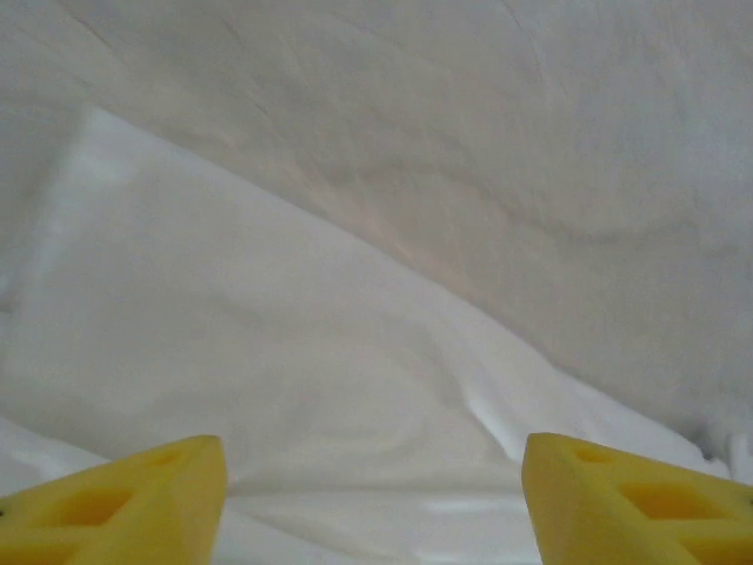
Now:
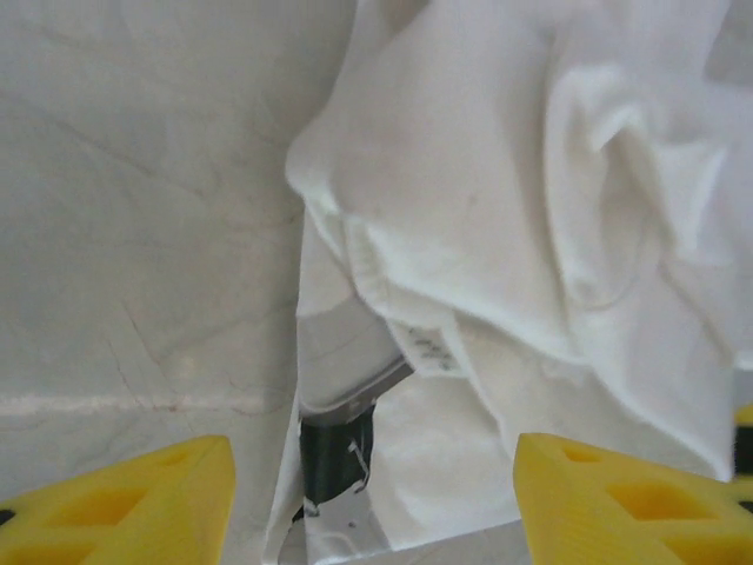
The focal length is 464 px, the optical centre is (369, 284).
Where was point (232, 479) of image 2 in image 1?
on the gripper
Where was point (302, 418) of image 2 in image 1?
out of view
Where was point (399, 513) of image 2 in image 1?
out of view
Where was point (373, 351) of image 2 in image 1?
out of view
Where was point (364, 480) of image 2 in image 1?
out of view
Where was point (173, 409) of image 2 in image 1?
out of view
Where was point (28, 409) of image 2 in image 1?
out of view
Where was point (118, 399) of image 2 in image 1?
out of view
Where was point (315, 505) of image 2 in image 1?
out of view
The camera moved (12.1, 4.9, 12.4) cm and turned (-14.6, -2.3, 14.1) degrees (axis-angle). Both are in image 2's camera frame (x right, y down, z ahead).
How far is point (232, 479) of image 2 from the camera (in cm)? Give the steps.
Same point in image 1: it moves with the camera, so can't triangulate
Depth ≈ 9.4 cm
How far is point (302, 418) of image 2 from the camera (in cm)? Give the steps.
Same point in image 1: out of view, so can't triangulate
Depth ≈ 14.9 cm
